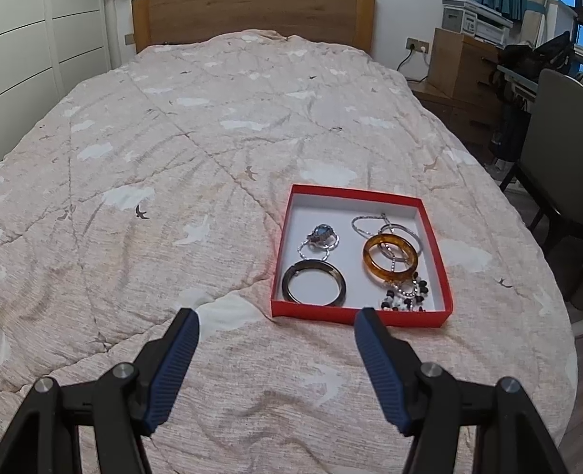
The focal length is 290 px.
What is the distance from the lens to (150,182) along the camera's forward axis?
475mm

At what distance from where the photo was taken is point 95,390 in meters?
0.059

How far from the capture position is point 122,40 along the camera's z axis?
1501 millimetres

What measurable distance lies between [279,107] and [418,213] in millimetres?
535

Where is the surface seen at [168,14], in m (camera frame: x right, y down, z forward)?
(-0.781, -1.453, 1.362)

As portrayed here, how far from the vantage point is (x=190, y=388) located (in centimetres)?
24.4

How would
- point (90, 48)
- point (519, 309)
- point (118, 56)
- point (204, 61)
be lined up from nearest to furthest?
point (519, 309) < point (204, 61) < point (90, 48) < point (118, 56)

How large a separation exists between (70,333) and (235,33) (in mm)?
1611

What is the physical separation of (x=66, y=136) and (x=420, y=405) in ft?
3.257

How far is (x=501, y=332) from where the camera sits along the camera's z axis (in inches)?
11.07

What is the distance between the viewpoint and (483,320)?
0.297 m

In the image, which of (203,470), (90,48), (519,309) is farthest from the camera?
(90,48)

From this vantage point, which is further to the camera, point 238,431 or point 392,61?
point 392,61

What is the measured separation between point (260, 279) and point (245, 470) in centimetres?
21.9

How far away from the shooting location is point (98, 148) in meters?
0.575

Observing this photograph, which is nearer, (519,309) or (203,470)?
(203,470)

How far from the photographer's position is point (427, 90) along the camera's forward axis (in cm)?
151.1

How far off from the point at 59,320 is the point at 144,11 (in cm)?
202.3

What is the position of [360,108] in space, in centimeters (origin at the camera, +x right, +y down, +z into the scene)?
(21.4, -39.0, 81.5)

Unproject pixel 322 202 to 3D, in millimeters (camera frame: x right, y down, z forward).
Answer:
(48, -53, 444)

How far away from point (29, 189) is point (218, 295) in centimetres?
53.6

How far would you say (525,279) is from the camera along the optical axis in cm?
33.5
